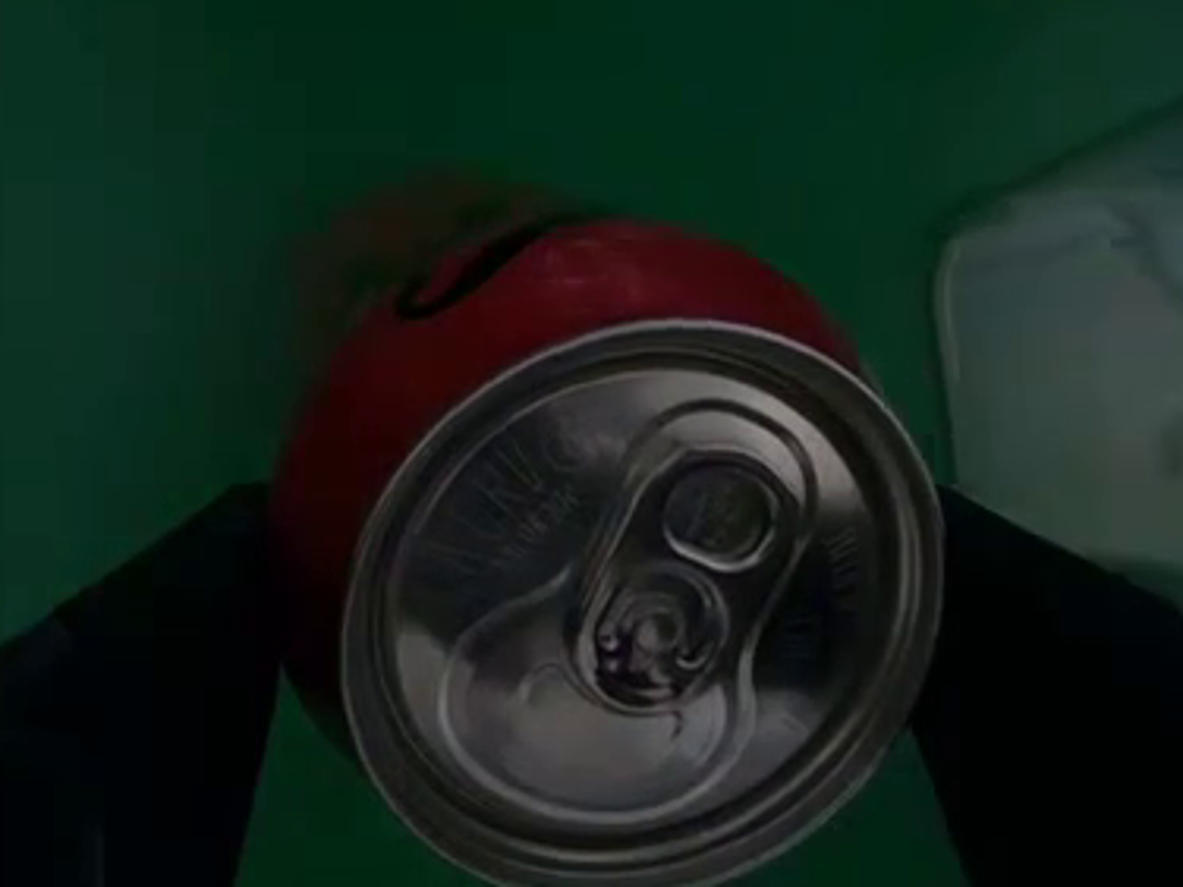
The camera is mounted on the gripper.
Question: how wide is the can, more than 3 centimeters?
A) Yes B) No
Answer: A)

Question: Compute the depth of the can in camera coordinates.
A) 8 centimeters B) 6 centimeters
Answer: A)

